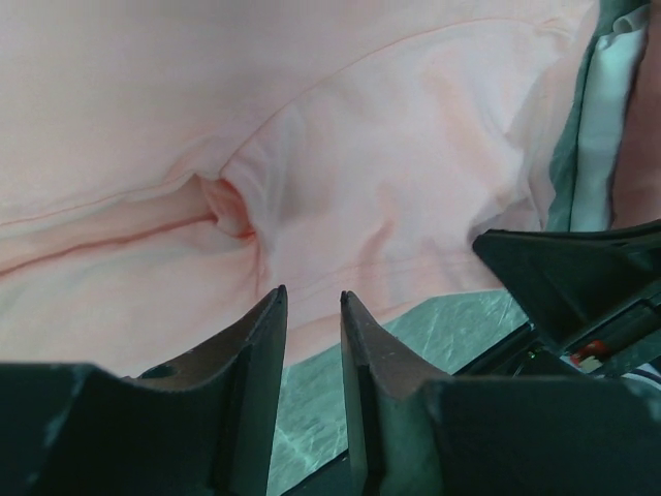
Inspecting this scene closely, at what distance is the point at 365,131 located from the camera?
212 millimetres

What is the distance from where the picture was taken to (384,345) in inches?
3.68

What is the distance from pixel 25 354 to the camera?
0.16 meters

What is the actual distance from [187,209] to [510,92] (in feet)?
0.71

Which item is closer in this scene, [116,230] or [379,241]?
[116,230]

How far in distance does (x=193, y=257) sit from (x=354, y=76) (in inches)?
4.56

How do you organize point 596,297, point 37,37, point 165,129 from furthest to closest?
1. point 596,297
2. point 165,129
3. point 37,37

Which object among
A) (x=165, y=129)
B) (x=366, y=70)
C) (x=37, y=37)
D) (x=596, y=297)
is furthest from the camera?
(x=596, y=297)

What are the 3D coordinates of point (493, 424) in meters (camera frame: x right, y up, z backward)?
(0.013, -0.013, -0.031)

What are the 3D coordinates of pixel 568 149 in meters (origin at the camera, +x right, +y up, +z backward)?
(0.196, 0.083, -0.327)

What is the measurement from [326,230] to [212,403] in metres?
0.17

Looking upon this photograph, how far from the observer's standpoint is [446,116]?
0.24 m

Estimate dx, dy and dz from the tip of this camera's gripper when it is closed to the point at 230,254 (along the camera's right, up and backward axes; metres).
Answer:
(-0.042, 0.016, -0.048)

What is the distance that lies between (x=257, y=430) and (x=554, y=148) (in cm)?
31.6

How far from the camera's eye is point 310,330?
245 millimetres

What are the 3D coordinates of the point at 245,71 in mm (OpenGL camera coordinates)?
(-35, 74, -167)

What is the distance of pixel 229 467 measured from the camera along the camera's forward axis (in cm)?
7.1

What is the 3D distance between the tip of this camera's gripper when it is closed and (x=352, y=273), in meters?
0.10

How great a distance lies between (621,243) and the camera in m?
0.21

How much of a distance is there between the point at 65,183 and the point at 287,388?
17.2cm

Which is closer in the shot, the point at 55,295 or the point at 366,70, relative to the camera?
the point at 55,295

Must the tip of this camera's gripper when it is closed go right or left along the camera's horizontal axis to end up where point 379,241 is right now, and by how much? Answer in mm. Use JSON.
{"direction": "right", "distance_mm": 37}

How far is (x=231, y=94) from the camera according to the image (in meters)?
0.17

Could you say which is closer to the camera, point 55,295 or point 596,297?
point 55,295

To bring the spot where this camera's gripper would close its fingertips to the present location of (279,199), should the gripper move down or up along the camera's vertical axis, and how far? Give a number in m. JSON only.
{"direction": "up", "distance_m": 0.042}

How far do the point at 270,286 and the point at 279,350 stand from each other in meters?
0.09

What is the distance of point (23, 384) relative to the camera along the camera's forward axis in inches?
1.30
